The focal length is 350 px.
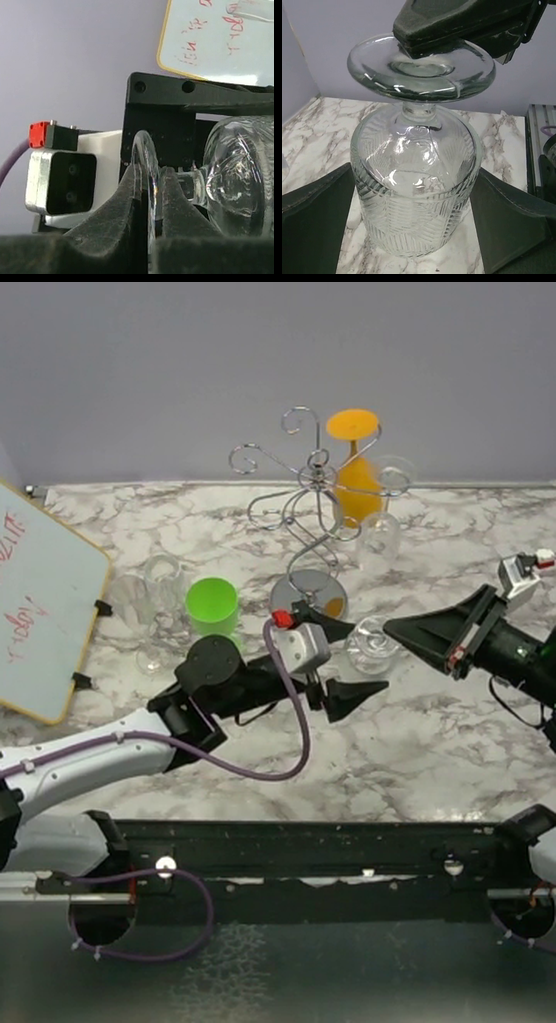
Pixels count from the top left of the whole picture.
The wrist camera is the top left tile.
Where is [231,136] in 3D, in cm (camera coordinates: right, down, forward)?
(4.7, 0.0, 16.9)

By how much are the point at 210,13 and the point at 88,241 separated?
2.291 ft

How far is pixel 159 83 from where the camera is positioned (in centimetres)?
22.3

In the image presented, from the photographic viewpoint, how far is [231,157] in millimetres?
167

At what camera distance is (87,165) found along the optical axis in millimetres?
244

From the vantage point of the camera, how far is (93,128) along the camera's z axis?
32.56 inches

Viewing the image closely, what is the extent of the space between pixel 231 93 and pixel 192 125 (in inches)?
1.83

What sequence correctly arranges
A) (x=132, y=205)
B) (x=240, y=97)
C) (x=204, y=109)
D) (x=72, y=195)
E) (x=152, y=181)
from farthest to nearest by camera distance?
(x=72, y=195)
(x=204, y=109)
(x=240, y=97)
(x=152, y=181)
(x=132, y=205)

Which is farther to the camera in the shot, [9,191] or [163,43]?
[9,191]

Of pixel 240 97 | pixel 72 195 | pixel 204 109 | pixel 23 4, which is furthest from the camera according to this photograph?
pixel 23 4

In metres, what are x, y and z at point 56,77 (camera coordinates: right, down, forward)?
(-0.180, -0.134, 0.792)

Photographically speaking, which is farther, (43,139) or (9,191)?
(9,191)

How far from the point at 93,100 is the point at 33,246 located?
0.791 metres

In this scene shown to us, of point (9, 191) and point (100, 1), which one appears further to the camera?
point (9, 191)

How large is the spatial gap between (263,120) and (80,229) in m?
0.117

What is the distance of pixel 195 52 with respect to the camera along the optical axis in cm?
72.7

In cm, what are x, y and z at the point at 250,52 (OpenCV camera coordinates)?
(22.8, -16.8, 67.0)

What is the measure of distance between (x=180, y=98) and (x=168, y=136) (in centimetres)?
3.1

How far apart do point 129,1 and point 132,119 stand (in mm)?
610

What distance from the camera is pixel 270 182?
0.148 meters

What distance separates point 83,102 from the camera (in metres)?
0.813

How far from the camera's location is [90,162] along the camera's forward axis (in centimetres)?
24.6

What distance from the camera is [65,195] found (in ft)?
0.754
